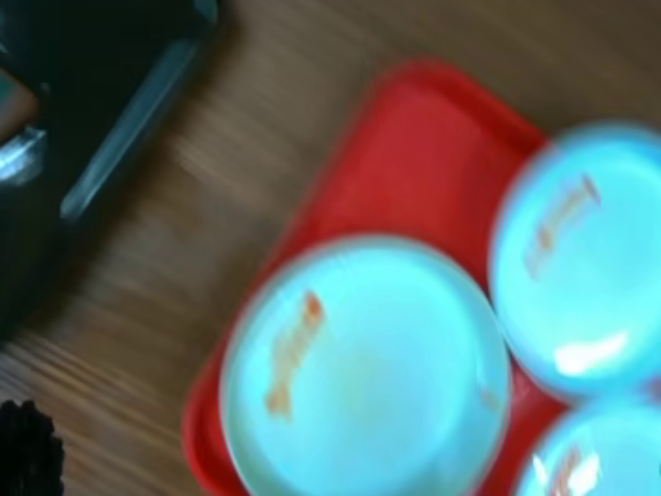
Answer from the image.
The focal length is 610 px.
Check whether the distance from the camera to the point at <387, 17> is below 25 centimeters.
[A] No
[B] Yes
A
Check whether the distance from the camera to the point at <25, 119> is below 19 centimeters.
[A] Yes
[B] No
B
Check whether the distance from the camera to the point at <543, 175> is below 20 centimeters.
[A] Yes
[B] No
B
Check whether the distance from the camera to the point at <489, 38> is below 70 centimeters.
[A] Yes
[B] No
A
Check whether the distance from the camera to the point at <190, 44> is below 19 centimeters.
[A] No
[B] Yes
A
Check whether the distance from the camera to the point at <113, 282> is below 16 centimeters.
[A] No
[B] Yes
A
